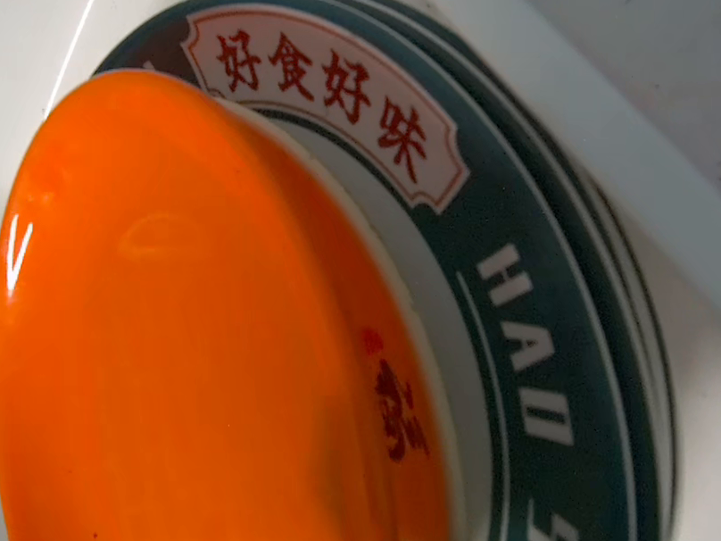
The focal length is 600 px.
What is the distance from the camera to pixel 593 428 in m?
0.094

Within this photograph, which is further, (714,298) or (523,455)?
(523,455)

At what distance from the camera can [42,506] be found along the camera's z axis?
0.163 metres

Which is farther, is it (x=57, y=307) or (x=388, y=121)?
(x=57, y=307)

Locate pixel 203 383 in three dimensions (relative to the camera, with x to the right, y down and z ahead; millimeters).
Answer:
(-35, 23, 133)

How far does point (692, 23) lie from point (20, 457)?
195 mm

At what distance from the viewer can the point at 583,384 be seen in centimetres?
9.5

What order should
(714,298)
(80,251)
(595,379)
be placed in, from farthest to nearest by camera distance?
(80,251), (595,379), (714,298)

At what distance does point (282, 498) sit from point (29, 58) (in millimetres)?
202

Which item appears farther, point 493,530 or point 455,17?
point 493,530

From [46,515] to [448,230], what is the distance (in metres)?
0.134

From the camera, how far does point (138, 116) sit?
0.119m

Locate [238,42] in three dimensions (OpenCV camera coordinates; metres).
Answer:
(-0.027, -0.047, 0.130)

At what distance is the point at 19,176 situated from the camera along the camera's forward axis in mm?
146

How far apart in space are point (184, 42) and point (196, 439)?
0.086m

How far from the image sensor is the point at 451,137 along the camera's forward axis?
0.338ft

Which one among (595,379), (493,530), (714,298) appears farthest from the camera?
(493,530)

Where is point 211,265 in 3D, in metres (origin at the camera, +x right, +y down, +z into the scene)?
(-0.032, -0.001, 0.125)

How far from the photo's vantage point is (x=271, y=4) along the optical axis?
119 millimetres

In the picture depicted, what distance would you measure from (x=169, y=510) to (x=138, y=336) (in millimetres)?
39

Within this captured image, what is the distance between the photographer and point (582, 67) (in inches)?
2.78

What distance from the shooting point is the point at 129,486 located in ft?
0.497
